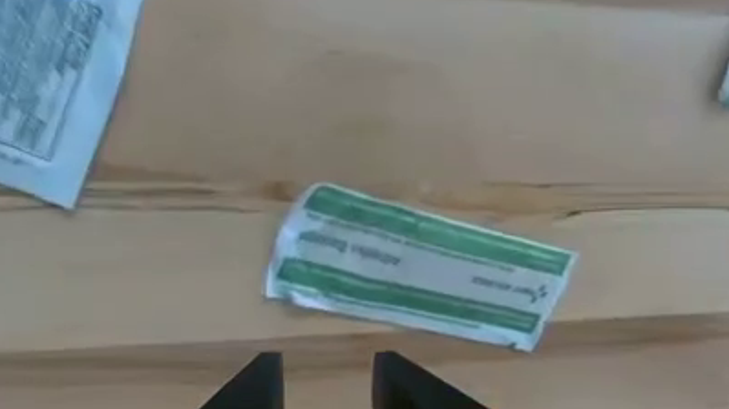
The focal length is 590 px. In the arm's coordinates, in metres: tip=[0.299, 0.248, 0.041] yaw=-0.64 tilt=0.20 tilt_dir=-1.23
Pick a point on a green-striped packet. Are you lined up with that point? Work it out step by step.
Green-striped packet: pixel (421, 263)
Spot straight below the gripper: (290, 260)
Gap right in the picture ≈ 0.037 m
Gap up in the picture ≈ -0.004 m
Picture right, in the arm's axes = (cos(yaw), sin(yaw)) = (cos(-0.64), sin(-0.64)) = (0.802, -0.597)
Picture up, in the arm's axes = (-sin(yaw), cos(yaw)) = (0.597, 0.802)
Move = gap right * picture right + gap up * picture up = 0.037 * (0.802, -0.597) + (-0.004) * (0.597, 0.802) = (0.027, -0.025) m
Target = tip + move = (0.299, 0.248) + (0.027, -0.025) = (0.326, 0.223) m
Length of the move = sqrt(0.027^2 + (-0.025)^2) = 0.037 m
Lined up (within 0.02 m)? 0.037 >= 0.02, so no
